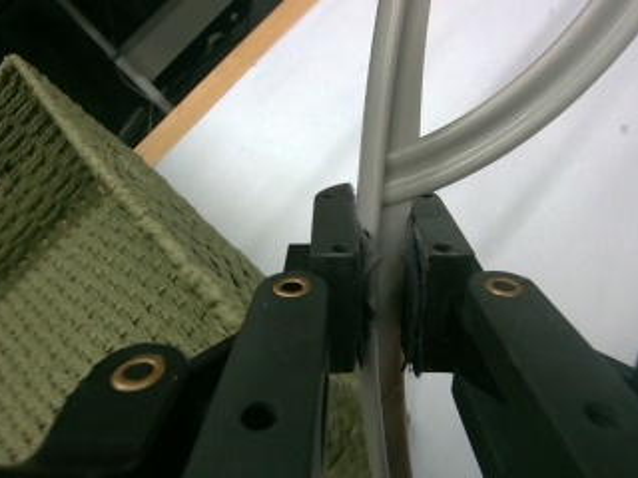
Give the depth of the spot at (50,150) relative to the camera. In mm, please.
388mm

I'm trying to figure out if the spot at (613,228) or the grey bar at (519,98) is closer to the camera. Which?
the grey bar at (519,98)

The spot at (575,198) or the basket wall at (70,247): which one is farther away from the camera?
the basket wall at (70,247)

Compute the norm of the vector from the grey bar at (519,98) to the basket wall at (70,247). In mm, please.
393mm

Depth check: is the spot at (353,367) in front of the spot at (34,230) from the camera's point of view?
yes

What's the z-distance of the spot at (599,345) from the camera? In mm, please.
169mm

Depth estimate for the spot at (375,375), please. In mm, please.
98mm

